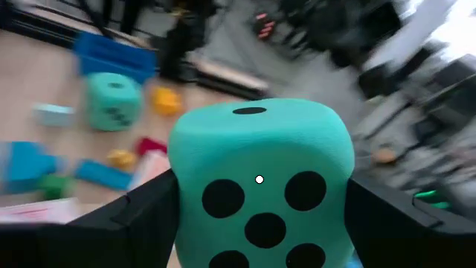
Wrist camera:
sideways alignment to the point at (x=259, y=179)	left 0.3 cm
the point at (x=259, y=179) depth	8.7 cm
